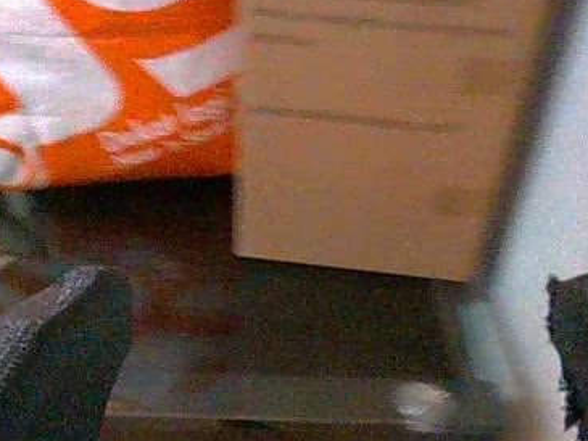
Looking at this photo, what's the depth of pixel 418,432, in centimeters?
35.7 centimeters.
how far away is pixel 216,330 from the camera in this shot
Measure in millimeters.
403 millimeters.
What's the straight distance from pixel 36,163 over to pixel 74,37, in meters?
0.106 meters.
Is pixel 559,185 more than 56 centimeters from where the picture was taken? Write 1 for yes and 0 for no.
0
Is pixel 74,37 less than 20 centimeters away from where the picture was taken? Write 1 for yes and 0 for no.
0
